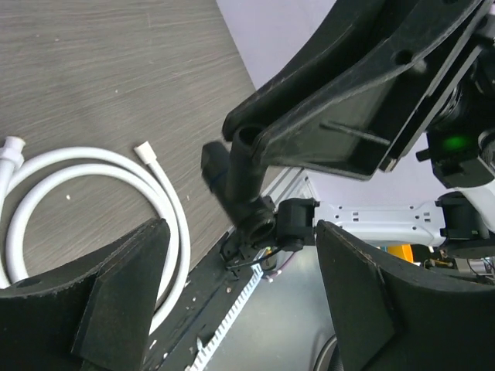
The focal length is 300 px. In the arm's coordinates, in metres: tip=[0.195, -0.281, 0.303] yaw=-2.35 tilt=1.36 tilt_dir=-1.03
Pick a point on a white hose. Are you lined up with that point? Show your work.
White hose: pixel (160, 193)
Going straight down, the gripper lands at: (37, 266)
Gap right in the image: about 0.132 m
Gap up in the image: about 0.115 m
Image right, in the arm's axes = (cos(yaw), sin(yaw)) = (cos(-2.35), sin(-2.35)) = (-0.703, -0.711)
Image up, in the arm's axes = (-sin(yaw), cos(yaw)) = (0.711, -0.703)
Move = gap right * image right + gap up * image up = 0.132 * (-0.703, -0.711) + 0.115 * (0.711, -0.703) = (-0.011, -0.175) m
Goal = tip + move = (0.195, -0.281) + (-0.011, -0.175) = (0.184, -0.456) m
Length of the move = sqrt((-0.011)^2 + (-0.175)^2) = 0.175 m
Lined up (within 0.02 m)? 0.175 >= 0.02, so no
